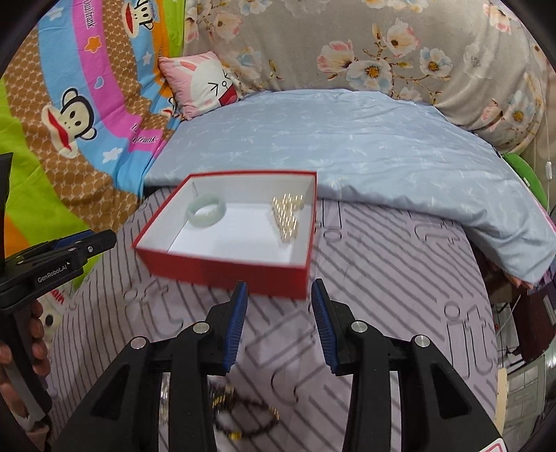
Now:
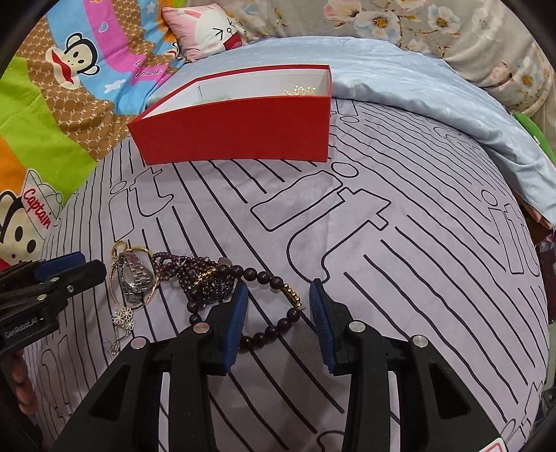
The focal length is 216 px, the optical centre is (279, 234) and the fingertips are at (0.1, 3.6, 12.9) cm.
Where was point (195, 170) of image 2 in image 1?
[197, 298]
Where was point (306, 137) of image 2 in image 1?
[289, 276]
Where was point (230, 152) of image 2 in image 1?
[226, 285]
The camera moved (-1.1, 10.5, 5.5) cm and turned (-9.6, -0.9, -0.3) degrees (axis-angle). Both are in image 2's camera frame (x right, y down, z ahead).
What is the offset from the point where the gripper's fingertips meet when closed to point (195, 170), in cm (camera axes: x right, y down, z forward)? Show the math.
In image 1: (197, 298)
Lens distortion: too large to triangulate
Depth by eye ~ 20.8 cm
Right of the camera ~ -8.8 cm
Down from the camera ~ -6.7 cm
From the fingertips = (right, down, depth) - fingertips = (-8.8, -6.7, 20.8) - (0.1, 3.6, 12.9) = (-8.9, -10.3, 7.9) cm
If I closed now, would that point be between the fingertips? no
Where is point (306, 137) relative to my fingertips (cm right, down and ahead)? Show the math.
In image 1: (289, 276)
Lens distortion: too large to triangulate
Depth by eye ~ 17.5 cm
Right of the camera ~ 2.4 cm
Down from the camera ~ -8.4 cm
From the fingertips = (right, down, depth) - fingertips = (2.4, -8.4, 17.5) - (0.1, 3.6, 12.9) = (2.3, -12.0, 4.6) cm
If I closed now, would that point be between the fingertips? no
